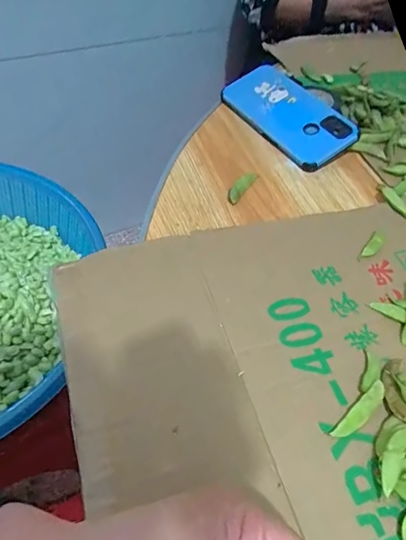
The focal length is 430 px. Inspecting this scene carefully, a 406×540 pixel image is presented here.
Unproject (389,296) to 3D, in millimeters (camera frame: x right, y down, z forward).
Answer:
(155, 22, 354)

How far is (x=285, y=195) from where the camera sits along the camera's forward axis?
431mm

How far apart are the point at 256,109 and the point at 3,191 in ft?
1.21

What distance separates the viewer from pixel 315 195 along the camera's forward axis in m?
0.43

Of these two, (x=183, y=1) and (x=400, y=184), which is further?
(x=183, y=1)

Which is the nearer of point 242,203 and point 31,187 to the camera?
point 242,203

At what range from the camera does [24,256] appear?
1.860 feet

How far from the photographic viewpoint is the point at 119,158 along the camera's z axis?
3.645ft

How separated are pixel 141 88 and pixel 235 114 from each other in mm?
579

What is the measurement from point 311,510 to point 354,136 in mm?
369

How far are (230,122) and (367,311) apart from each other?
27.3 centimetres

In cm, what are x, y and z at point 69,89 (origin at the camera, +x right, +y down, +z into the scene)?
(-25.3, -34.3, 81.1)

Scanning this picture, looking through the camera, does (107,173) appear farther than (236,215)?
Yes

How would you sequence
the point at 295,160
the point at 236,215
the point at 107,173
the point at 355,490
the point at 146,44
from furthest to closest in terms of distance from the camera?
the point at 107,173
the point at 146,44
the point at 295,160
the point at 236,215
the point at 355,490

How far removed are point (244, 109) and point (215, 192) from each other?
14.1 cm

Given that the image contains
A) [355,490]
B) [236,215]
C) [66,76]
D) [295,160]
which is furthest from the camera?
[66,76]

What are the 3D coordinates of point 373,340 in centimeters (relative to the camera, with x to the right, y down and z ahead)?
(13.2, 5.5, 33.1)

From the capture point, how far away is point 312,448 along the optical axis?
38.0 cm

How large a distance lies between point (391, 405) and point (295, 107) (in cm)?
34.0

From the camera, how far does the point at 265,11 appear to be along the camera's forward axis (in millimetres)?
788

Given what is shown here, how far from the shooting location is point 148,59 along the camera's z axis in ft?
3.03

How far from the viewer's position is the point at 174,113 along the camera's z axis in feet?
3.79

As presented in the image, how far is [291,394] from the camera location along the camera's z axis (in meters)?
0.37
